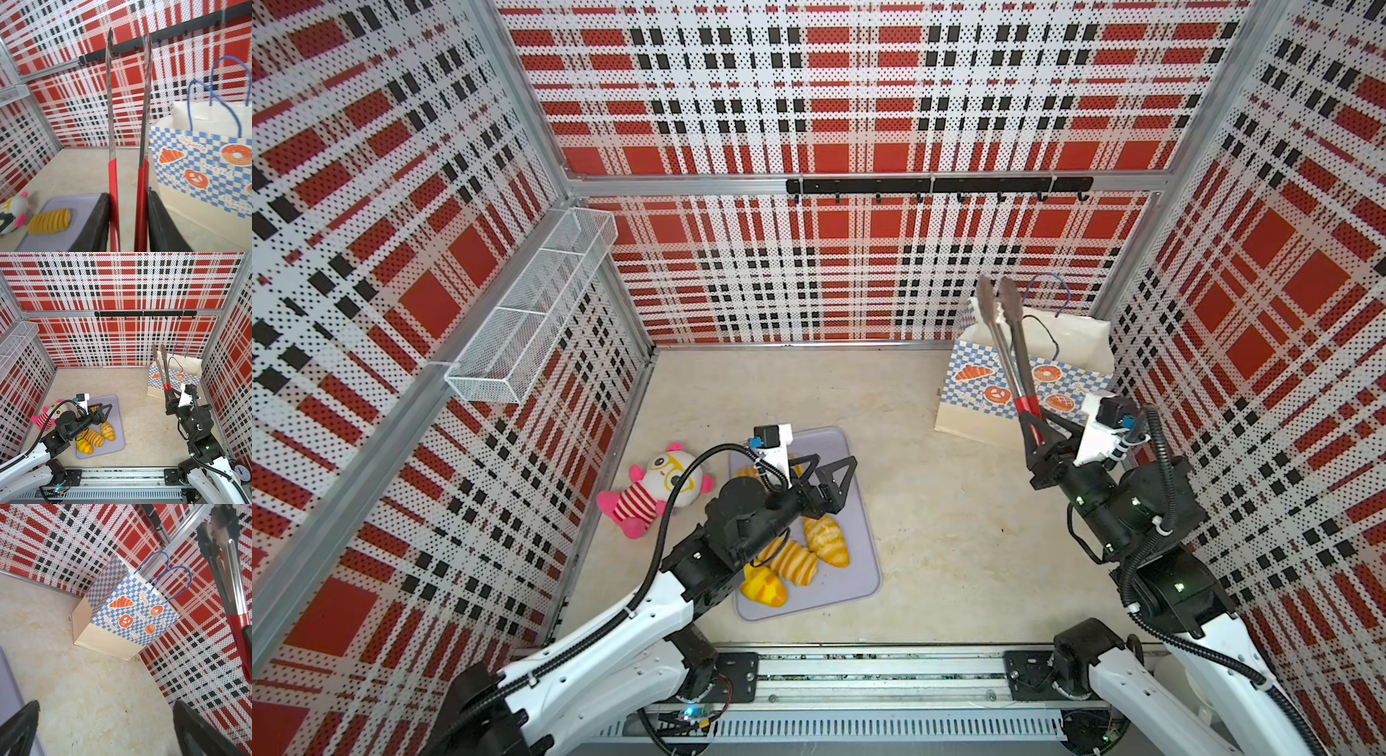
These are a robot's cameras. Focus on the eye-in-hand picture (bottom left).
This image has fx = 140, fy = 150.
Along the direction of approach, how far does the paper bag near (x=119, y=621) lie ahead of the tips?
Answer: 358 mm
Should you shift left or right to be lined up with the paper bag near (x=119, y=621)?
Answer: Right
